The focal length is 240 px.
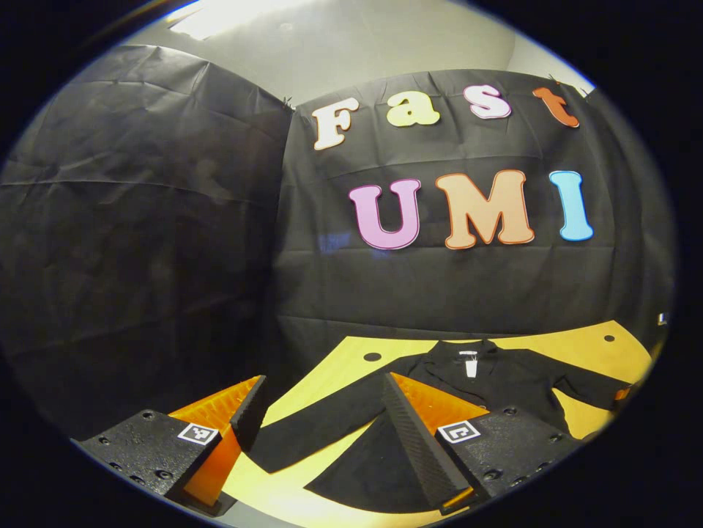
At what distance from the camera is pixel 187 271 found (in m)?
0.513

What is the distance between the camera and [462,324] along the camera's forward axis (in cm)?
74.6

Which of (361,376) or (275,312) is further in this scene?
(275,312)

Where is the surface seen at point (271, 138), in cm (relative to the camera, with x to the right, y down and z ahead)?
(-36.3, -68.5, 90.6)

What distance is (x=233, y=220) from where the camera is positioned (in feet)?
2.354

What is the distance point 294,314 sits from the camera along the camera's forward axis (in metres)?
1.049

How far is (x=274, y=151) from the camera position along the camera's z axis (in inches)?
37.41

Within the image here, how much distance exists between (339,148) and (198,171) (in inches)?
25.34

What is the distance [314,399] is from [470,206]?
793 mm

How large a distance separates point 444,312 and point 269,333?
72.4 cm

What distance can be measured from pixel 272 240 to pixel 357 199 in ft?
1.361

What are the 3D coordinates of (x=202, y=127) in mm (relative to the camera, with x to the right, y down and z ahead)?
(-467, -516, 511)

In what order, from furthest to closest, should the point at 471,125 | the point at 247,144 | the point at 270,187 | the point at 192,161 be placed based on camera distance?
the point at 270,187
the point at 247,144
the point at 471,125
the point at 192,161

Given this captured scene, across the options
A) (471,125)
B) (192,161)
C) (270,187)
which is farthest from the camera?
(270,187)

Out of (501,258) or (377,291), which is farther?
(377,291)

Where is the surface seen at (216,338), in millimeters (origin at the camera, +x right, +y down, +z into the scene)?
(-416, 266, 600)

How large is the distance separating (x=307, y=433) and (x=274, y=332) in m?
0.711

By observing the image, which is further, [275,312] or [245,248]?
[275,312]

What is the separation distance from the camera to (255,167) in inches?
32.23

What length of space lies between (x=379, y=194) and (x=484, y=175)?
0.419m

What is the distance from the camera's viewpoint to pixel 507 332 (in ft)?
2.158

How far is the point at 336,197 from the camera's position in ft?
3.182

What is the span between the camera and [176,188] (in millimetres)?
464
